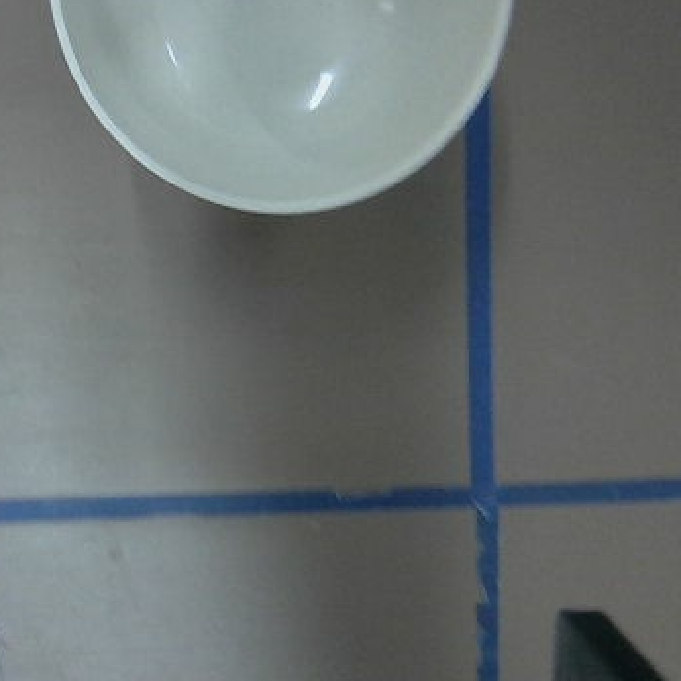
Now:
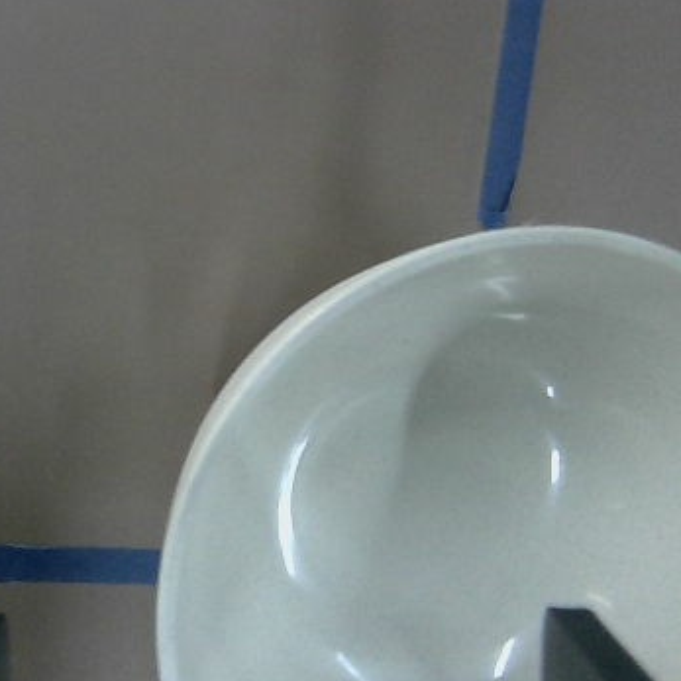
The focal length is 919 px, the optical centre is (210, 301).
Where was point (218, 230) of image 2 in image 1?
out of view
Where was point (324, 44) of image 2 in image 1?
out of view
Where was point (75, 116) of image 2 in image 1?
out of view
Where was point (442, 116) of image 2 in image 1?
out of view
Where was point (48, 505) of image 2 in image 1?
out of view
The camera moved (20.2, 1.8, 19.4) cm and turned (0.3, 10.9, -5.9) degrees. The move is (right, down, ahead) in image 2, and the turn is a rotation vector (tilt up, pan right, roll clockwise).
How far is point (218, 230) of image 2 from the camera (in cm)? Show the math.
In image 1: out of view, so can't triangulate
Estimated depth ≈ 23.8 cm
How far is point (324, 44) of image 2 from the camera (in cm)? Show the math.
In image 1: out of view, so can't triangulate
Estimated depth ≈ 23.0 cm
